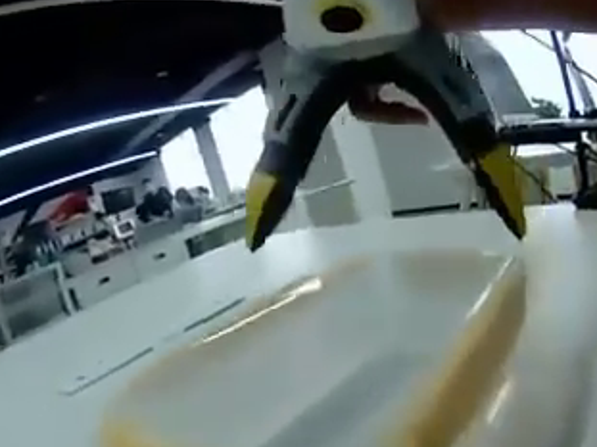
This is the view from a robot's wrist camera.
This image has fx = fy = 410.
Question: Okay, the spot at pixel (102, 332) versus the spot at pixel (269, 66): which one's closer to the camera? Reply in plain English.
Answer: The spot at pixel (102, 332) sits closer.

Question: Okay, the spot at pixel (191, 277) versus the spot at pixel (6, 398): which one's closer to the camera? Reply in plain English.
Answer: The spot at pixel (6, 398) sits closer.

Question: Okay, the spot at pixel (160, 179) versus the spot at pixel (446, 117): which one's closer to the camera? Reply in plain English.
Answer: The spot at pixel (446, 117) sits closer.

